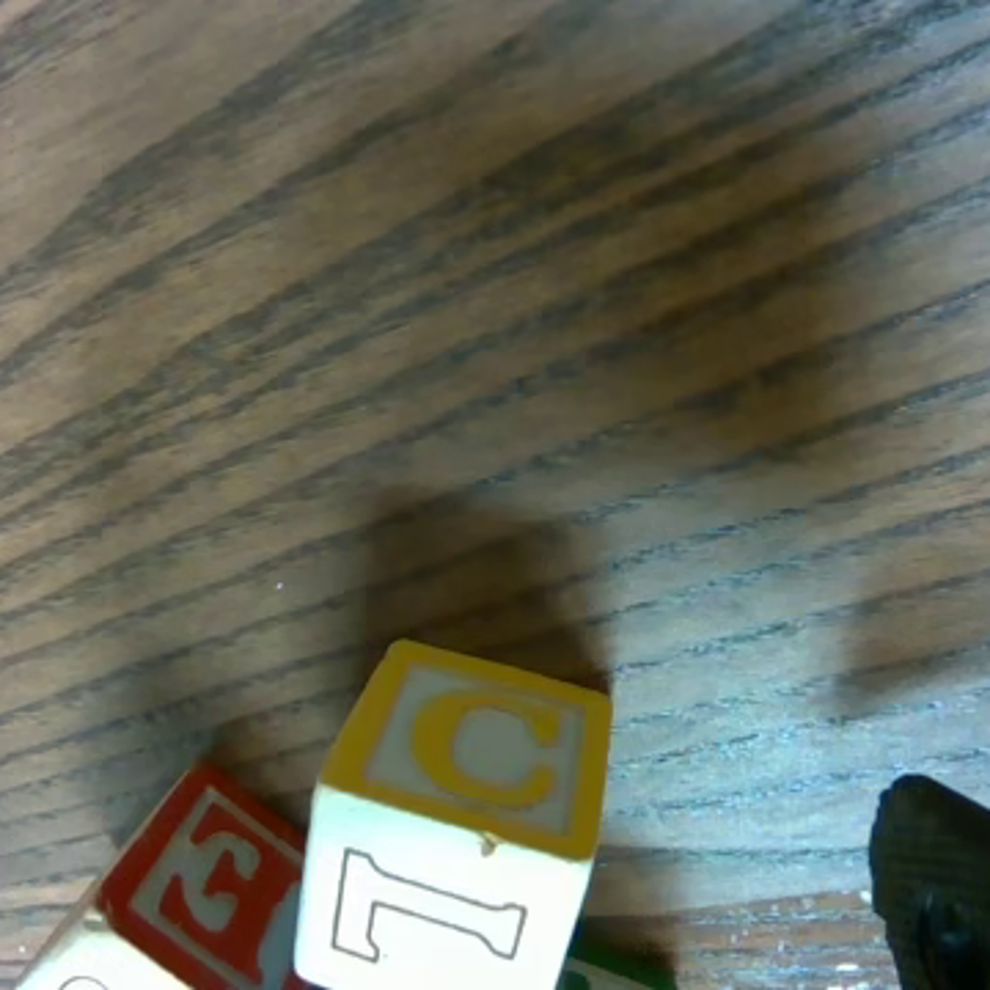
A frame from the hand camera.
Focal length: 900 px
In a straight line, how far is the yellow-topped letter cube from the fingertips? Use cm. Reply in plain English. From the end effector fingertips to the yellow-topped letter cube it is 0.4 centimeters.
